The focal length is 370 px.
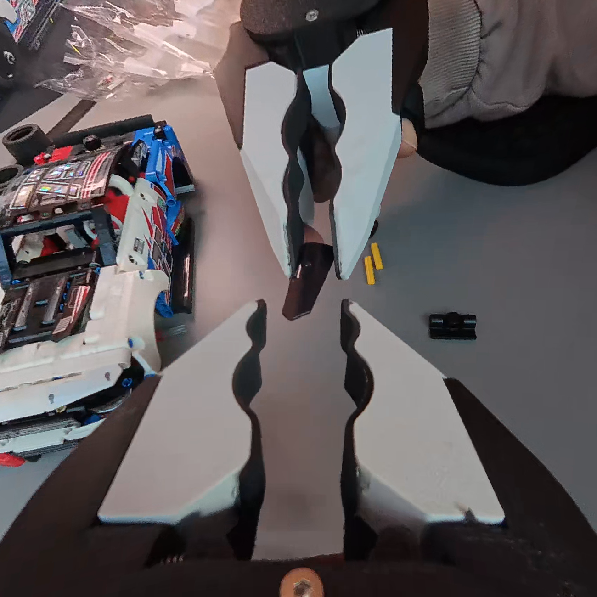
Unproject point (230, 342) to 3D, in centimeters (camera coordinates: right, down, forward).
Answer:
(-1.9, 1.4, 10.7)

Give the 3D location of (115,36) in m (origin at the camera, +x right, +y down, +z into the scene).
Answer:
(-0.229, -0.324, 0.514)

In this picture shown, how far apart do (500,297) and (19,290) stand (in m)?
0.28

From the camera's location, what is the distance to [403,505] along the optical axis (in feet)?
0.20

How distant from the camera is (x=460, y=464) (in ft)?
0.23

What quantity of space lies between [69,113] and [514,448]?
24.37 inches

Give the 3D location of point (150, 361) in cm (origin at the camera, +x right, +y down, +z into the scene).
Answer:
(-7.5, 3.4, 18.7)

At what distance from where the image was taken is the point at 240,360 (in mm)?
99

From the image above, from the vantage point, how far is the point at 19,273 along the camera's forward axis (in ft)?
0.74

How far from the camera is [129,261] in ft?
0.73

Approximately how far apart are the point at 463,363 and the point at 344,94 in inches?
5.56

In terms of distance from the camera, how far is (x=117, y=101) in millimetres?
505

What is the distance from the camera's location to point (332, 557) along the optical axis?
14.6 cm

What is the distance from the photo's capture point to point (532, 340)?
197 millimetres

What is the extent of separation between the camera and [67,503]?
62mm
